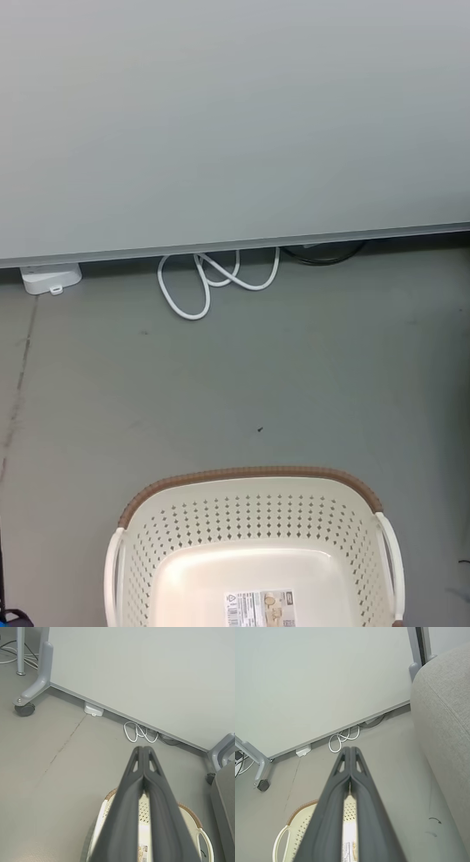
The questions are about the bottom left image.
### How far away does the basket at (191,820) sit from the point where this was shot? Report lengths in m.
0.437

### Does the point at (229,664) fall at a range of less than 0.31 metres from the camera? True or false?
False

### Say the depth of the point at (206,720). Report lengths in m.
0.734

